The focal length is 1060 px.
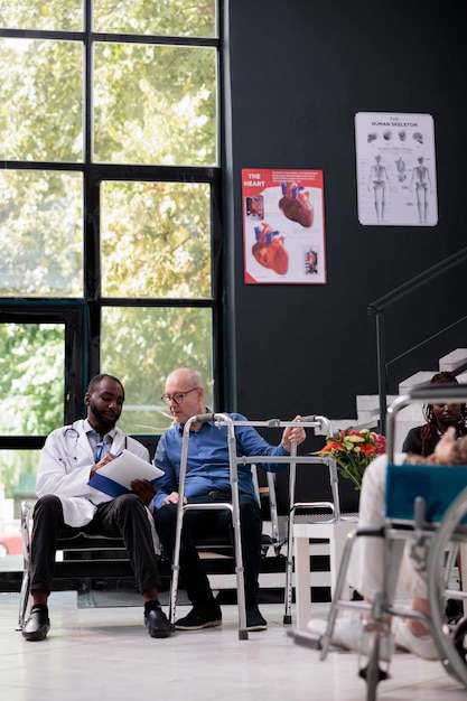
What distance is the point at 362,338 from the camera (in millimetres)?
6645

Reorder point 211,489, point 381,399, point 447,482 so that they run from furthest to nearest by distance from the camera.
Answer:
point 381,399 → point 211,489 → point 447,482

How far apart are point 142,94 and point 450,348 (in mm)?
2546

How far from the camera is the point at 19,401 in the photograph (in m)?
6.45

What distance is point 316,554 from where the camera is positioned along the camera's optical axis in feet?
18.5

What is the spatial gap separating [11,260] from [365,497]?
440 cm

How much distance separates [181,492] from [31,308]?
101 inches

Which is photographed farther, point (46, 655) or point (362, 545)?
point (46, 655)

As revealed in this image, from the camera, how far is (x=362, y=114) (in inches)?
269

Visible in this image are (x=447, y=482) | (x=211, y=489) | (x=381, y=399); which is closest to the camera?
(x=447, y=482)

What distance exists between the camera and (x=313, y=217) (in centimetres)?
669

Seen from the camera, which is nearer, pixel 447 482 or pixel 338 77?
pixel 447 482

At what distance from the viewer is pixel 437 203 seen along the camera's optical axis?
6.86m

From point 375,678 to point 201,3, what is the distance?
5.51 meters

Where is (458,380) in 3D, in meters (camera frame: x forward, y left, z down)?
(5.90, -1.26, 0.17)

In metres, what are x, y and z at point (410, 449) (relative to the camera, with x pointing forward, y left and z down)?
(4.95, -0.83, 0.46)

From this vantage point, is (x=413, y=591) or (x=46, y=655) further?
(x=46, y=655)

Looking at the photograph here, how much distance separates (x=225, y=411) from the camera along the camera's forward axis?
662 cm

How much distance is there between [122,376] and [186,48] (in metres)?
2.20

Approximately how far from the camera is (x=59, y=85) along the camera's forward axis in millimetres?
6711

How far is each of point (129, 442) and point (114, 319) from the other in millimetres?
1914

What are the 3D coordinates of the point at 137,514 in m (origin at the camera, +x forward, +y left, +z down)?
(4.25, 0.39, 0.66)

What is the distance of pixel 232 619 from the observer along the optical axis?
4738 millimetres
